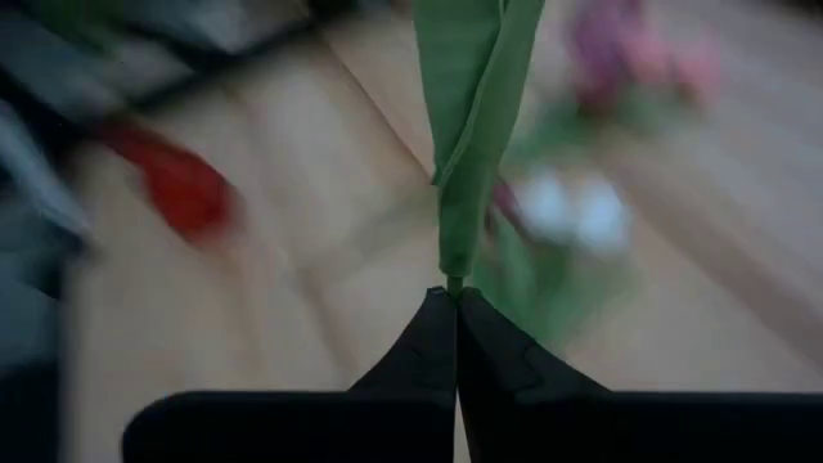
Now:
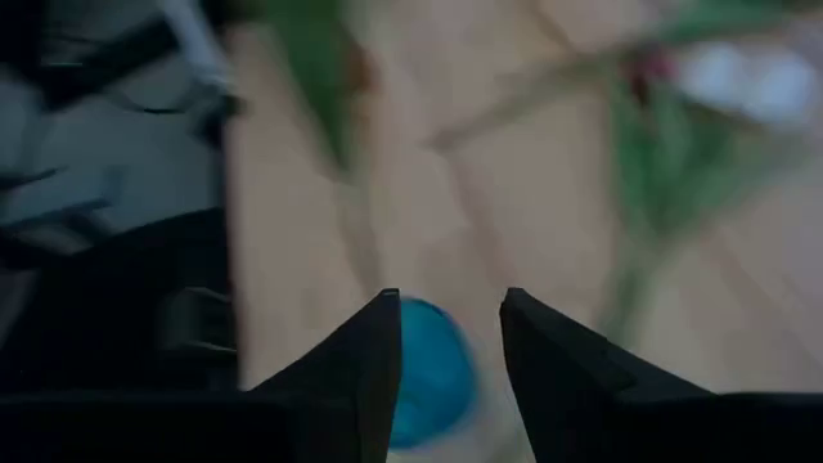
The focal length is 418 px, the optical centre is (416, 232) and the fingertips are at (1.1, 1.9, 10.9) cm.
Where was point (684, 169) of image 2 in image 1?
[532, 295]
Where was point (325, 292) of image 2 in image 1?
out of view
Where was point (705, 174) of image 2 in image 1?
[551, 300]
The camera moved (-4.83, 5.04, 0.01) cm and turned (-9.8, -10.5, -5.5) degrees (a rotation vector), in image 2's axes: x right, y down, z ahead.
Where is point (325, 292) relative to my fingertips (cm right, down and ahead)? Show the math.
In image 1: out of view, so can't triangulate
Depth ≈ 31.3 cm
Right of the camera = (x - centre x) × depth / focal length = (325 - 416) × 31.3 / 418 = -6.8 cm
Down from the camera = (y - centre y) × depth / focal length = (292 - 232) × 31.3 / 418 = 4.5 cm
From the fingertips = (right, down, depth) - fingertips = (-6.8, 4.5, 31.3) - (1.1, 1.9, 10.9) = (-7.9, 2.6, 20.4) cm
If I closed now, would that point be between the fingertips? no
